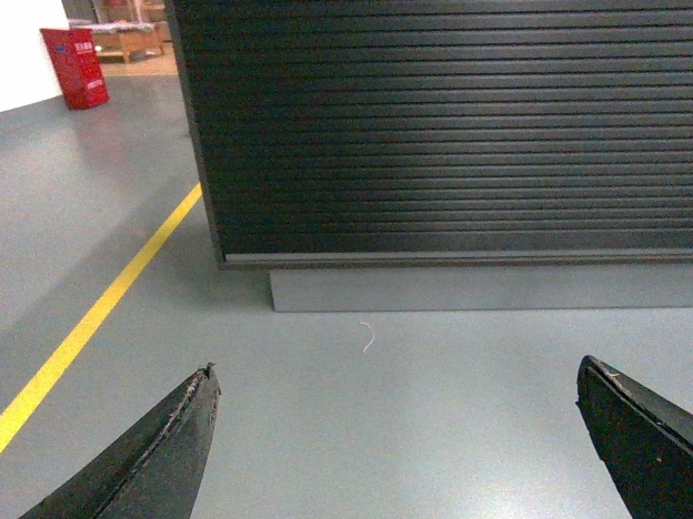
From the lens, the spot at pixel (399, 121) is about 79.0 centimetres away.
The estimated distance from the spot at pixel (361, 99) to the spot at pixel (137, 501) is 77.4 centimetres.
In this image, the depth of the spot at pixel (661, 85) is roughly 74.7 centimetres.
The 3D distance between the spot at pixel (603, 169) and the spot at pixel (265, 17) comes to 65.2 centimetres.
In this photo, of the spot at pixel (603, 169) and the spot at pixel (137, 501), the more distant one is the spot at pixel (603, 169).
